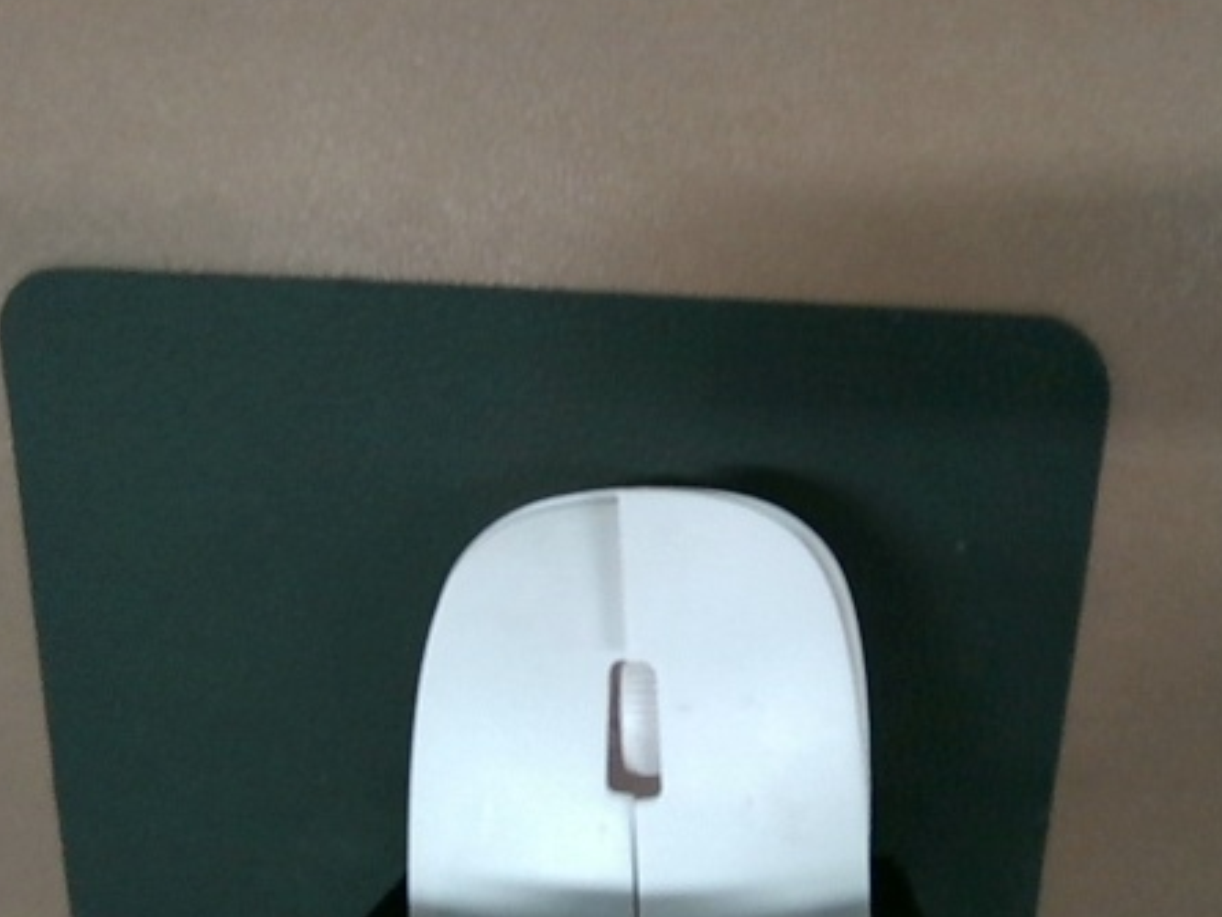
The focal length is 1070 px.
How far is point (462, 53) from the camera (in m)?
0.14
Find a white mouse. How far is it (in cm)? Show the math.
Position in the image: (643, 789)
Opposite edges: (410, 837), (869, 837)
Size in the image = 869 - 410 = 459 px
Real size: about 5.8 cm
Depth = focal length * real size / size in the image = 1070 * 5.8 / 459 = 13.5 cm
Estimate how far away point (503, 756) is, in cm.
13.4
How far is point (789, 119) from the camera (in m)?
0.14
